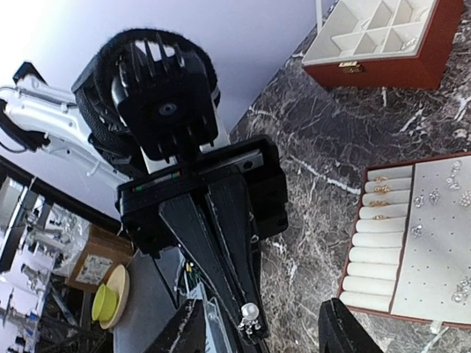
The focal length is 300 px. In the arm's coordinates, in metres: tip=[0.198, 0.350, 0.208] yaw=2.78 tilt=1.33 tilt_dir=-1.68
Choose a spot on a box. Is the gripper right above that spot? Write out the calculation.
Box: at (387, 33)
Where the gripper would land: (431, 340)
Gap right in the picture ≈ 0.099 m, after correcting for the viewing angle (in raw pixels, the point is left of the landing spot)
Gap up in the picture ≈ 0.370 m
Picture right, in the arm's axes = (cos(yaw), sin(yaw)) = (cos(2.78), sin(2.78)) = (-0.935, 0.354)
Picture up, in the arm's axes = (-sin(yaw), cos(yaw)) = (-0.354, -0.935)
Move = gap right × picture right + gap up × picture up = 0.099 × (-0.935, 0.354) + 0.370 × (-0.354, -0.935) = (-0.224, -0.311) m
Target = tip + move = (0.198, 0.350) + (-0.224, -0.311) = (-0.026, 0.039) m
Distance to move = √((-0.224)² + (-0.311)²) = 0.383 m
Lined up (within 0.02 m)? 0.383 ≥ 0.02, so no
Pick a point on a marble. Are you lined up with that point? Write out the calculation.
Marble: at (331, 133)
Where the gripper would land: (431, 340)
Gap right in the picture ≈ -0.055 m
Gap up in the picture ≈ 0.307 m
Picture right, in the arm's axes = (cos(yaw), sin(yaw)) = (cos(2.78), sin(2.78)) = (-0.935, 0.354)
Picture up, in the arm's axes = (-sin(yaw), cos(yaw)) = (-0.354, -0.935)
Move = gap right × picture right + gap up × picture up = -0.055 × (-0.935, 0.354) + 0.307 × (-0.354, -0.935) = (-0.057, -0.307) m
Target = tip + move = (0.198, 0.350) + (-0.057, -0.307) = (0.141, 0.043) m
Distance to move = √((-0.057)² + (-0.307)²) = 0.312 m
Lined up (within 0.02 m)? 0.312 ≥ 0.02, so no
